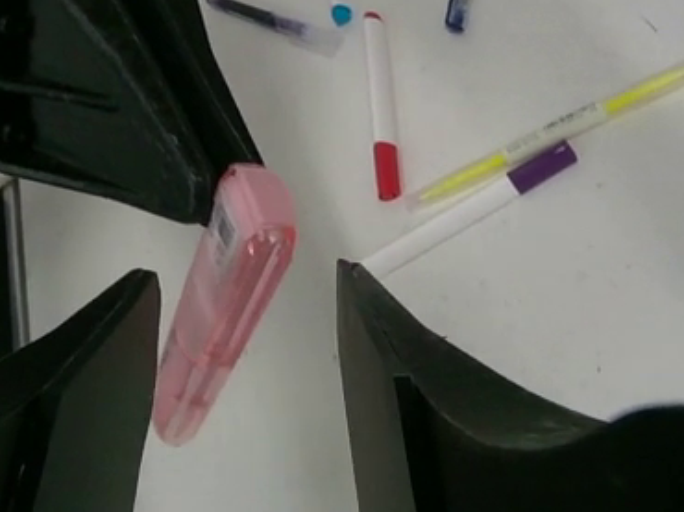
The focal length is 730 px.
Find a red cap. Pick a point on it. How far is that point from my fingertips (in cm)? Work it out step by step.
Where the fingertips would meet: at (247, 281), depth ≈ 14.9 cm
Red cap: at (387, 158), depth ≈ 38.4 cm
Ahead = object depth - fingertip depth = 38.4 - 14.9 = 23.5 cm
Right of the fingertips ≈ 6.5 cm
Down from the fingertips ≈ -3.4 cm
Distance = √(ahead² + right² + down²) = √(23.5² + 6.5² + (-3.4)²) = 24.6 cm
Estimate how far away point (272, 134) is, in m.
0.45
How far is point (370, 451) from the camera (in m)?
0.09
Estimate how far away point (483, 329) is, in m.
0.32
